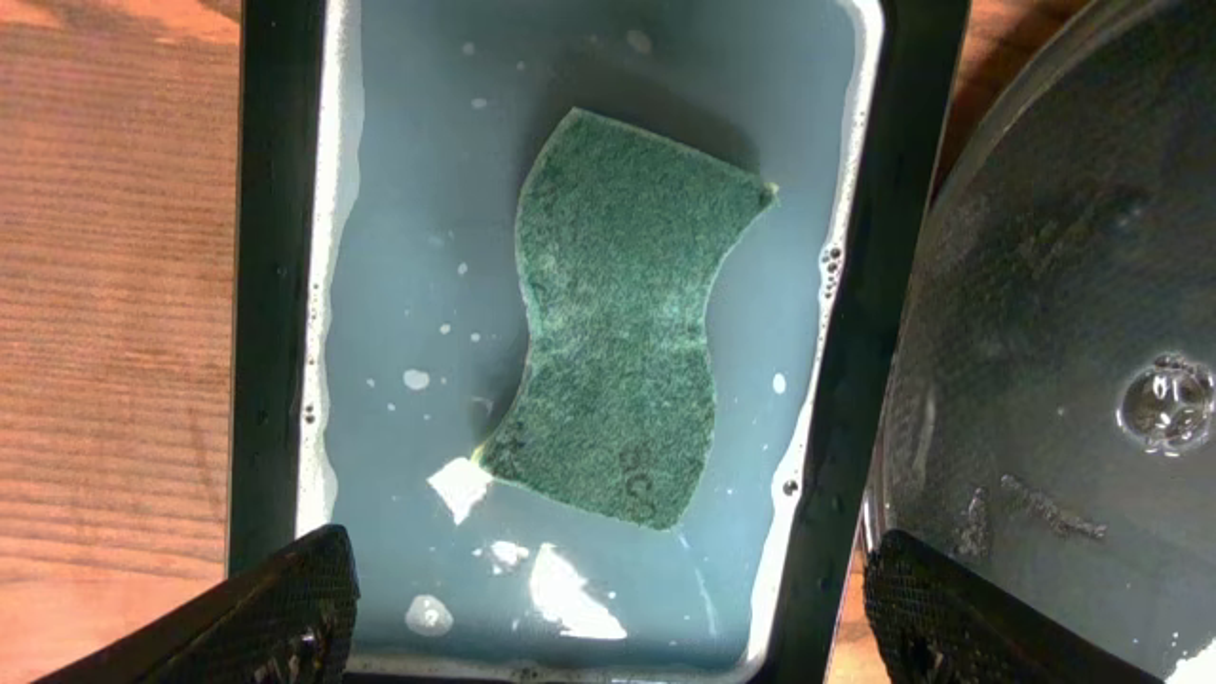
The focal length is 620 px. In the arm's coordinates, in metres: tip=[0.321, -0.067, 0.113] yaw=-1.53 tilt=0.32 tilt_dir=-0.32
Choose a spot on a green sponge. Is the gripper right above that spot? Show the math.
Green sponge: pixel (627, 342)
Going straight down, the gripper lands at: (573, 403)
Offset right in the image ≈ 0.017 m
Offset up in the image ≈ 0.018 m
Image right, in the arm's axes = (cos(yaw), sin(yaw)) = (cos(-1.53), sin(-1.53)) = (0.041, -0.999)
Image up, in the arm's axes = (-sin(yaw), cos(yaw)) = (0.999, 0.041)
Move = offset right × image right + offset up × image up = 0.017 × (0.041, -0.999) + 0.018 × (0.999, 0.041) = (0.019, -0.016) m
Goal = tip + move = (0.321, -0.067) + (0.019, -0.016) = (0.340, -0.083) m
Length of the move = √(0.019² + (-0.016)²) = 0.025 m
Lined up (within 0.02 m)? 0.025 ≥ 0.02, so no
